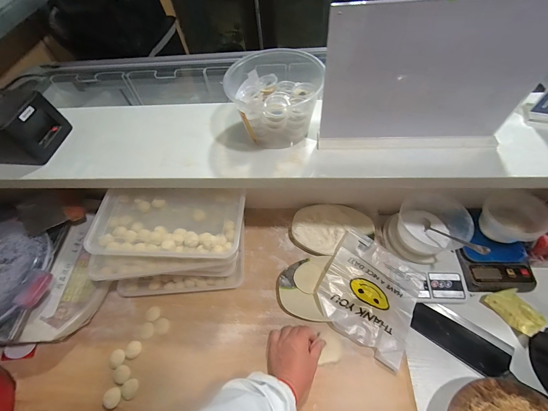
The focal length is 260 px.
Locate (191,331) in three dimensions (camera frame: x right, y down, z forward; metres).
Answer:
(-0.180, 0.275, 0.561)

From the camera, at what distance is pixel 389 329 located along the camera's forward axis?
1.702 ft

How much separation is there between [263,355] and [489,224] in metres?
0.59

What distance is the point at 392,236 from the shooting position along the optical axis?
0.63m

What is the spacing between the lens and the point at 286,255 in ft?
2.12

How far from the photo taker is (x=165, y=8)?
1.57m

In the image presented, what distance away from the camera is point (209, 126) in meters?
0.52

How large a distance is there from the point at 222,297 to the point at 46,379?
0.39m

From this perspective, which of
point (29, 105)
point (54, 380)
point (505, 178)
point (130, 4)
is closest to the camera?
point (505, 178)

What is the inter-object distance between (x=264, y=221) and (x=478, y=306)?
0.53m

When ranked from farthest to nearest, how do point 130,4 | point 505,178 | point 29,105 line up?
point 130,4 > point 29,105 > point 505,178

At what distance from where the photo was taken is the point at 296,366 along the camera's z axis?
0.46 m

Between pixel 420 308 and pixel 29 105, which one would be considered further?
pixel 420 308

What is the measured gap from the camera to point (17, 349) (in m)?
0.56

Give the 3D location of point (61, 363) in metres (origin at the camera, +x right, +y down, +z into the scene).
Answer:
(-0.454, 0.339, 0.550)

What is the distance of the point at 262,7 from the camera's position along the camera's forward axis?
163.5 centimetres

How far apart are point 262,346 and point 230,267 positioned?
0.577 ft

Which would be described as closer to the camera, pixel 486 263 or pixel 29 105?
pixel 29 105

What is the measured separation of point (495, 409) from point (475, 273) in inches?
10.00

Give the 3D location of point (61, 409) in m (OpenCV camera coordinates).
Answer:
(-0.419, 0.401, 0.508)

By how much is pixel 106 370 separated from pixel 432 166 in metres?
0.74

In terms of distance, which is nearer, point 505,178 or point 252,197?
point 505,178

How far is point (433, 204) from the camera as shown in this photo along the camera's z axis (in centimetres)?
59.3
